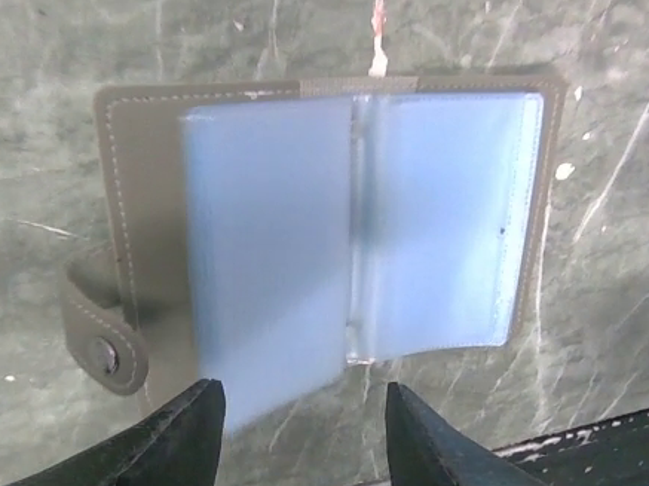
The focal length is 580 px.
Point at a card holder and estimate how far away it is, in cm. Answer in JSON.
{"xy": [306, 228], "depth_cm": 17.4}
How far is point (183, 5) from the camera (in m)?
0.158
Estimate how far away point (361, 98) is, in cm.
18.4
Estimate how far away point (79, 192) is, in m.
0.168
